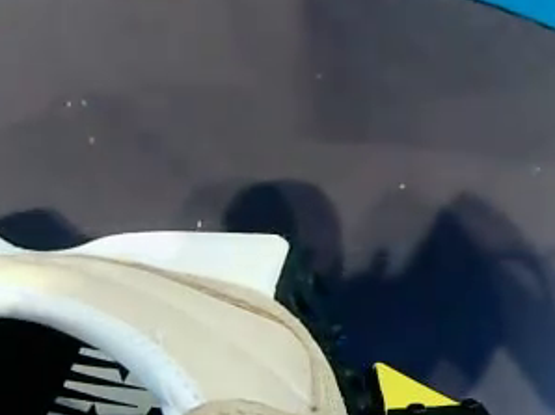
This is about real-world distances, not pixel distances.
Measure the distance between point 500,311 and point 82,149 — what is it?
314mm

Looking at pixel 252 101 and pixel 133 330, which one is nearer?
pixel 133 330

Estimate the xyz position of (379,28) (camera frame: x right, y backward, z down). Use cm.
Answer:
(6.9, -25.6, -13.0)

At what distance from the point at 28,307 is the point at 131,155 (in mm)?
167

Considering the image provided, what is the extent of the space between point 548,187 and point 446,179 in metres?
0.102

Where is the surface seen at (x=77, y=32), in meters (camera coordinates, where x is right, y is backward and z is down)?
(-0.148, -0.236, -0.124)

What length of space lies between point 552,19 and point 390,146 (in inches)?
8.41

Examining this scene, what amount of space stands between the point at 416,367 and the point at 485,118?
0.627ft

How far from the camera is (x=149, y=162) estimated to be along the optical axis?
235mm

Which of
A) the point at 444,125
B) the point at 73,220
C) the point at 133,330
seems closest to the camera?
the point at 133,330

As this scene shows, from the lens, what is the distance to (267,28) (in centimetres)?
24.8

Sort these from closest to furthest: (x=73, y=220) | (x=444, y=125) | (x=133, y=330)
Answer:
(x=133, y=330), (x=73, y=220), (x=444, y=125)

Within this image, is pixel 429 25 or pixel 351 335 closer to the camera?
pixel 351 335

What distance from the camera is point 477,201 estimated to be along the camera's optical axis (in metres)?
0.254

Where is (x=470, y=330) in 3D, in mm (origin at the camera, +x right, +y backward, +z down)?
(137, -247, 89)

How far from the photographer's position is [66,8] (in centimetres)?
23.6

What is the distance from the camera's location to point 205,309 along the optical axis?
3.30 inches

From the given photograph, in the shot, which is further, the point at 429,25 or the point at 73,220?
the point at 429,25

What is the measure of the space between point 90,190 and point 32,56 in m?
0.116

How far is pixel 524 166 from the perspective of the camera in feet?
0.855

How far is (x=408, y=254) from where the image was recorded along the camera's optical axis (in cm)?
24.7

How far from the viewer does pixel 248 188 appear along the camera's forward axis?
0.240 metres

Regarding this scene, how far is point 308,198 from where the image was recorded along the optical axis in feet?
0.797
